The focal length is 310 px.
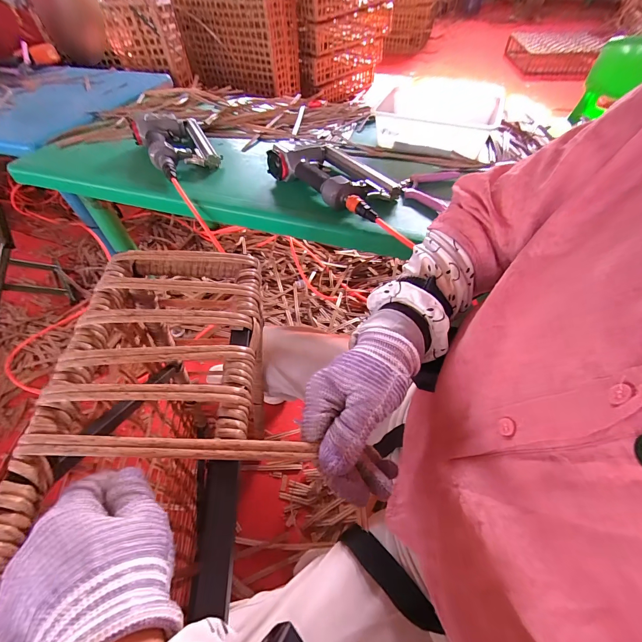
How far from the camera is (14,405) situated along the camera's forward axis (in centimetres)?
89.9

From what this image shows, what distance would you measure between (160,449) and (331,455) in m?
0.104

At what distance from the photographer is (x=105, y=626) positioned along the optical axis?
0.119 meters

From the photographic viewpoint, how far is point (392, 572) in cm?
33.8

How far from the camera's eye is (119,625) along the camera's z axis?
0.120m

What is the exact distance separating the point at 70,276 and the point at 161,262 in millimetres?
1266

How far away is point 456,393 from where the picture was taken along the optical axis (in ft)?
0.762

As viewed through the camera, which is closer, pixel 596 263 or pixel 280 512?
pixel 596 263

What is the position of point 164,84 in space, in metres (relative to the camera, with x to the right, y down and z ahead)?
(-0.533, -0.806, 1.068)

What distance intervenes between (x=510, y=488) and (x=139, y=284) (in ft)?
0.994

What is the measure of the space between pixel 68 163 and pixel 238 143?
411mm

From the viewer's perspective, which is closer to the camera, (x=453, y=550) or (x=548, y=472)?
(x=548, y=472)

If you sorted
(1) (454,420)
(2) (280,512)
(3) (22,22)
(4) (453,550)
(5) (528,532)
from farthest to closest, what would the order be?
(3) (22,22) → (2) (280,512) → (1) (454,420) → (4) (453,550) → (5) (528,532)

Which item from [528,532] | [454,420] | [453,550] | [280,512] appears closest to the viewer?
[528,532]

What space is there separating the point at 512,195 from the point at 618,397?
189 millimetres

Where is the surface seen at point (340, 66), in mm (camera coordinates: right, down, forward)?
(123, -1641, 2025)

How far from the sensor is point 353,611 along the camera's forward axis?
12.57 inches

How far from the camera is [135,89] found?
3.523 ft

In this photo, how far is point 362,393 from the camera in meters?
0.203

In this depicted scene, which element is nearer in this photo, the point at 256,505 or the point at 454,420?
the point at 454,420

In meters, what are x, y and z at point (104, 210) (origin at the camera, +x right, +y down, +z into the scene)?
(-0.611, -0.312, 0.885)

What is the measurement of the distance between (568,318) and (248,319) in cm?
21.9

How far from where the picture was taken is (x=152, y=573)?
0.144m
